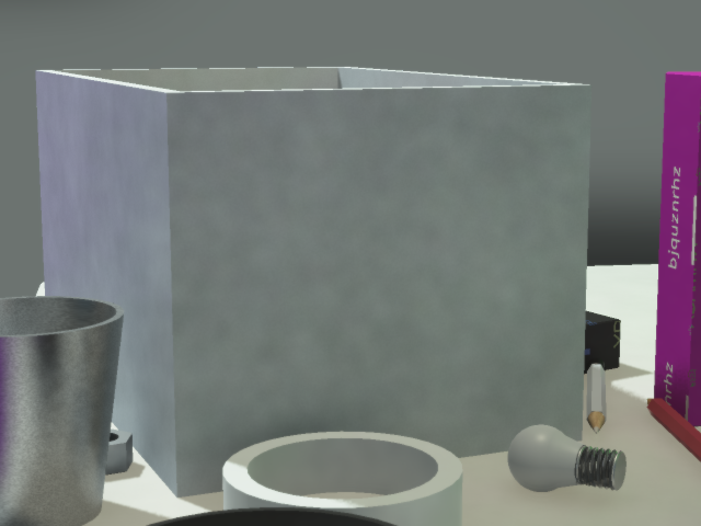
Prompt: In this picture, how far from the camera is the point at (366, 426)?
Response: Approximately 60.8 centimetres.

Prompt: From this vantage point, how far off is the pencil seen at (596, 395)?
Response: Approximately 70.0 centimetres.

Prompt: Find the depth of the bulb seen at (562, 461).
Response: Approximately 56.7 centimetres.

